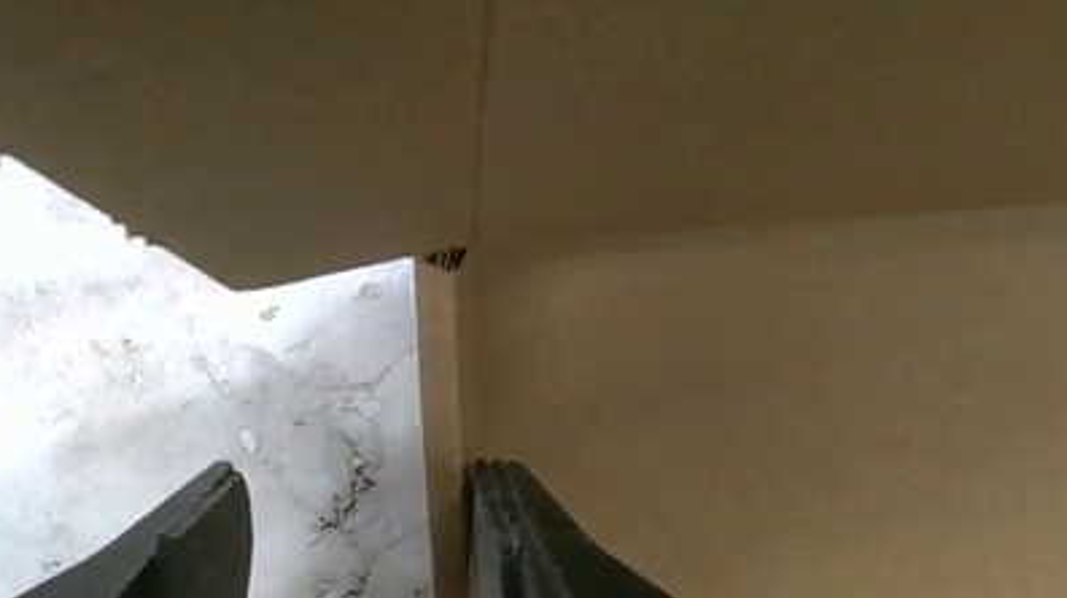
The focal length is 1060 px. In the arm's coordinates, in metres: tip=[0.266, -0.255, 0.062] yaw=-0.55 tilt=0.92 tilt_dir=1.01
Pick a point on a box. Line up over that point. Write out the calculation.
Box: pixel (936, 233)
Spot straight below the gripper: (364, 464)
Error right in the image ≈ 0.095 m
Error up in the image ≈ 0.040 m
Image right, in the arm's axes = (cos(yaw), sin(yaw)) = (cos(-0.55), sin(-0.55)) = (0.853, -0.523)
Image up, in the arm's axes = (-sin(yaw), cos(yaw)) = (0.523, 0.853)
Move = error right × image right + error up × image up = 0.095 × (0.853, -0.523) + 0.040 × (0.523, 0.853) = (0.102, -0.016) m
New position = tip + move = (0.266, -0.255) + (0.102, -0.016) = (0.368, -0.271) m
Length of the move = √(0.102² + (-0.016)²) = 0.103 m
Lined up before the move (within 0.02 m)? 0.103 ≥ 0.02, so no
